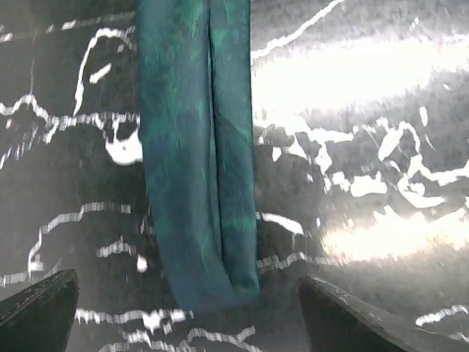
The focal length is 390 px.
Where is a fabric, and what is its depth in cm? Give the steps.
Pixel: (193, 35)
Edge pixels: (143, 153), (253, 149)
Span in the image = √((253 - 143)² + (153 - 149)²) = 110 px
Actual span ≈ 4.6 cm
Depth = focal length · actual span / span in the image = 390 · 4.6 / 110 = 16.3 cm
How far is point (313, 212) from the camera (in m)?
0.175
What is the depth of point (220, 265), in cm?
16.3
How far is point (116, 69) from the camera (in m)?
0.172
